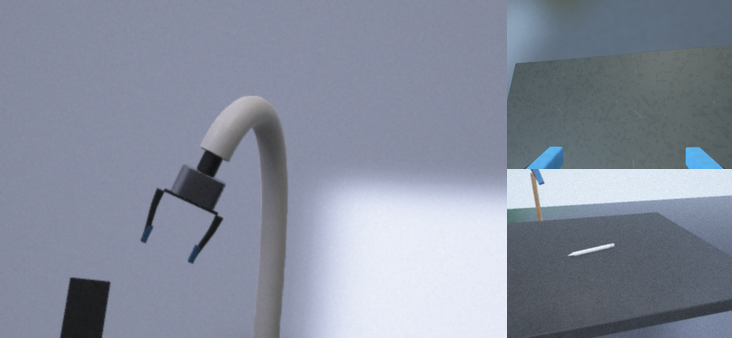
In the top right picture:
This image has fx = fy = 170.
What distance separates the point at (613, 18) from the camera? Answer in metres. I'd say 1.419 m.
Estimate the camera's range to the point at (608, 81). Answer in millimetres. 394 mm from the camera.
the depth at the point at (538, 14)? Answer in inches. Maybe 67.7 in.
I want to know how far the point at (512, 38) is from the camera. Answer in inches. About 68.6 in.
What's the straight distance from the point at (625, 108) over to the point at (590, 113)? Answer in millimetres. I'd say 84 mm.
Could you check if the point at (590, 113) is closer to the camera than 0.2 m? no
